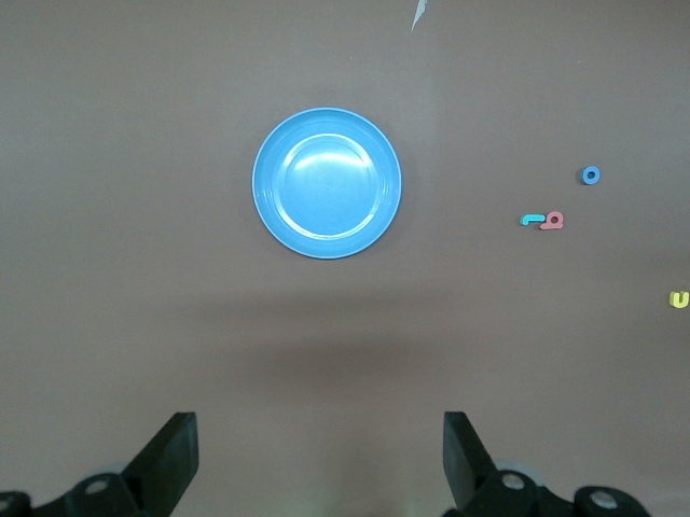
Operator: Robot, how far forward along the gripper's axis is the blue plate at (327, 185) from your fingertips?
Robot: Approx. 42.2 centimetres
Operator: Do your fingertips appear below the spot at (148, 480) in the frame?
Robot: No
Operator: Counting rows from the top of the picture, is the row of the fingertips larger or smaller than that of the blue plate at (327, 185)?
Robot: Larger
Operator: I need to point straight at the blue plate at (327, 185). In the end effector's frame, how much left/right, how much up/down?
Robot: 1.9 centimetres to the left, then 13.2 centimetres up
